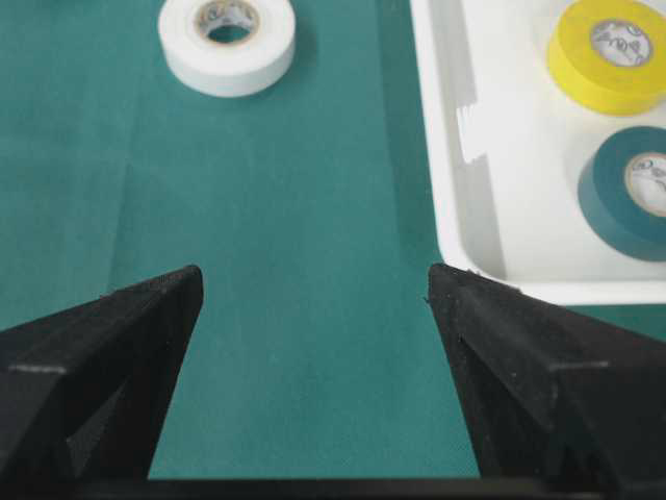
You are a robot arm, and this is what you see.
Relative to the camera, the spot at (650,311) sits at a depth of 13.0 in.
The spot at (200,260) appears at a camera distance of 13.0 in.
The camera's distance to the spot at (273,33) comes out to 14.5 in.
For the spot at (108,369) versus the spot at (462,58), closer to the camera is the spot at (108,369).
